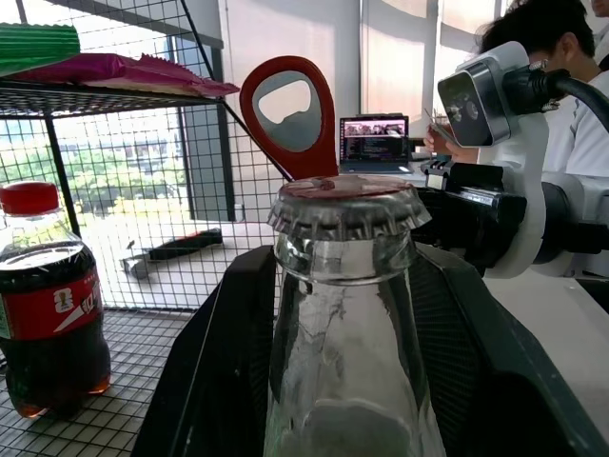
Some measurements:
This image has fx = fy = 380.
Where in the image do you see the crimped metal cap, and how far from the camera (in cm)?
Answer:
column 348, row 212, 7.3cm
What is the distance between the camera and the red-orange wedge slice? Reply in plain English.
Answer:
I can't tell, because I don't see any red-orange wedge slice.
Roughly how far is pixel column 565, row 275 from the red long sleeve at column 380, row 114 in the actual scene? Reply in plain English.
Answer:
I can't find the red long sleeve in this picture.
